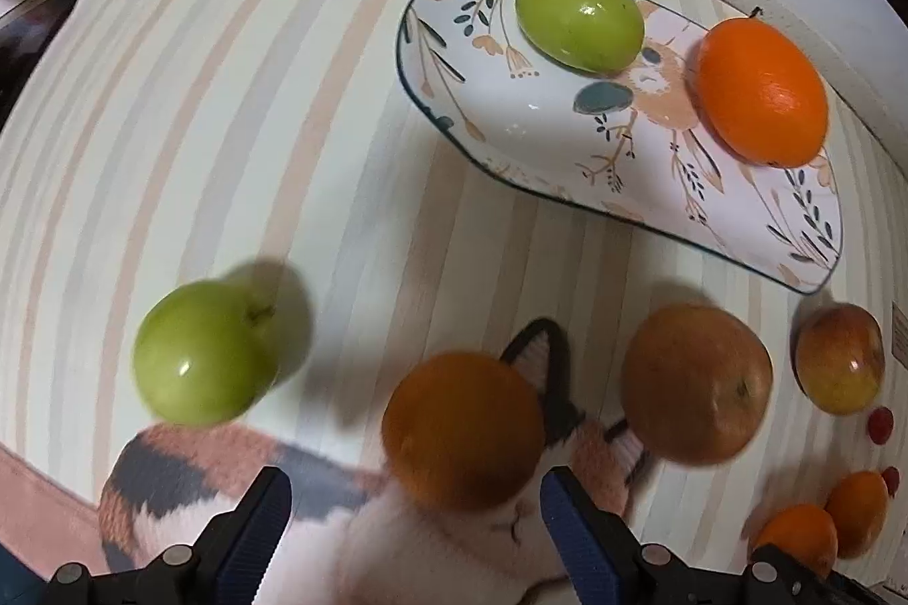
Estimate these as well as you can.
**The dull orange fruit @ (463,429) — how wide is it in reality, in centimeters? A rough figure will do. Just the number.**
5

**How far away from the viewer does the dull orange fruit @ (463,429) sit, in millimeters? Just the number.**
114

